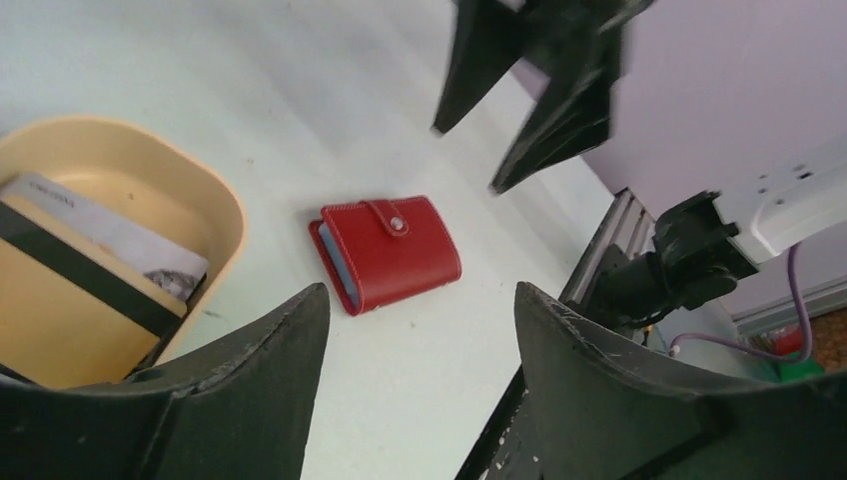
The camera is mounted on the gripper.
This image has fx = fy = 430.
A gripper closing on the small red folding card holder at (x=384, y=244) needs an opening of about 8 centimeters.
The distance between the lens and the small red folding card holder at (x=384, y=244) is 30 centimeters.
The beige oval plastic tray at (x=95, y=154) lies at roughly 22 centimeters from the camera.
